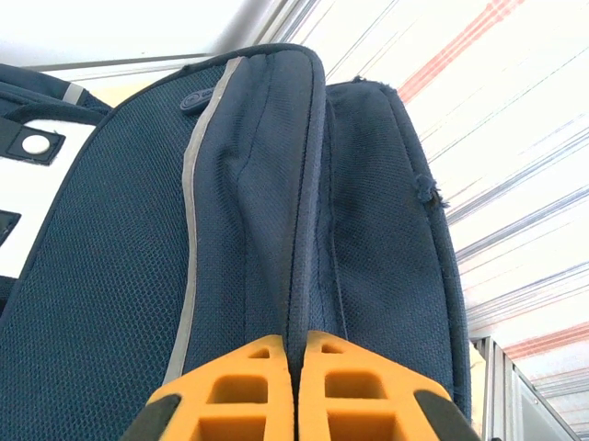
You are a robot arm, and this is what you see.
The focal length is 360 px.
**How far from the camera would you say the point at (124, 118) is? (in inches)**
7.6 inches.

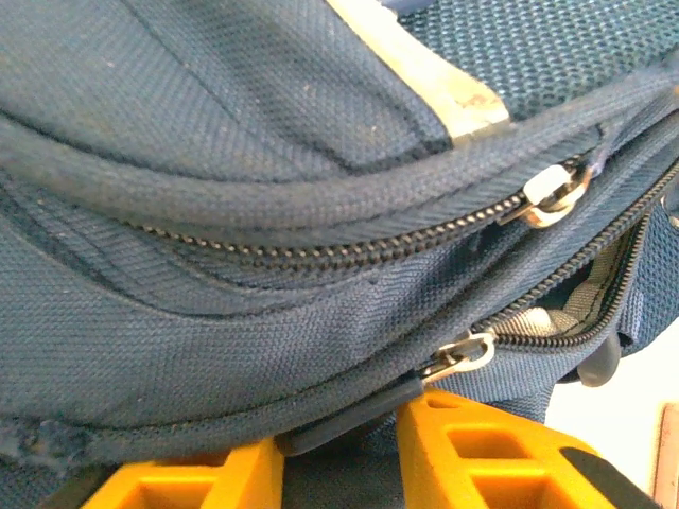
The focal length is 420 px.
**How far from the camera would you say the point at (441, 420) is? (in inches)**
2.9 inches.

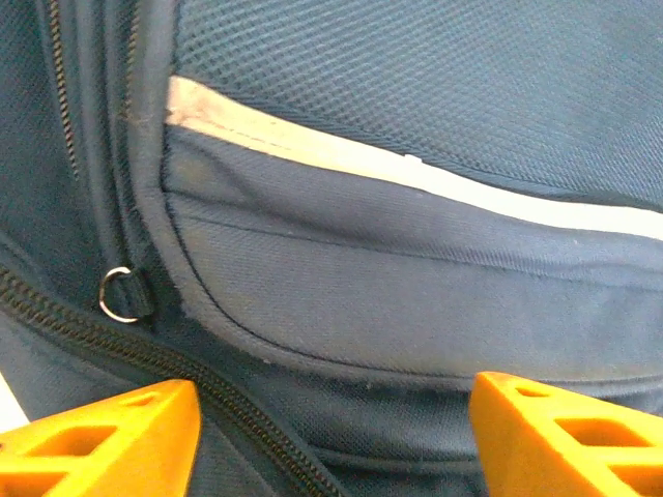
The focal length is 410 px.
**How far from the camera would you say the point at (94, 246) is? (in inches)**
3.5 inches.

